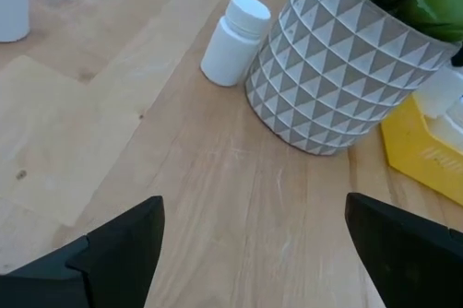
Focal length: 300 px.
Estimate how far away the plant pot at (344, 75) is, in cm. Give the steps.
True size ≈ 12.4 cm
Edge pixels: (304, 150), (380, 8)
Size in the image = √((380 − 304)² + (150 − 8)²) = 161 px
Depth = focal length × true size / size in the image = 300 × 12.4 / 161 = 23.1 cm
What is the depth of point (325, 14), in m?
0.201
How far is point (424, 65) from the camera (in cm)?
20.1
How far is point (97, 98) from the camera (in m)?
0.211
